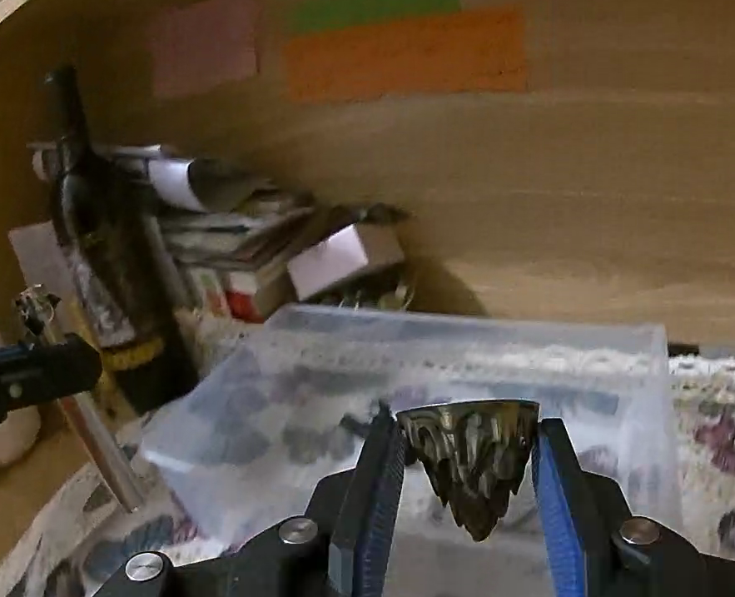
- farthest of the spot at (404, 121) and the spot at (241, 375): the spot at (404, 121)
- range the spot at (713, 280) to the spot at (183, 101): 20.5in
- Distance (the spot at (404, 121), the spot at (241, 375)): 9.1in
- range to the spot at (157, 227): 15.2in
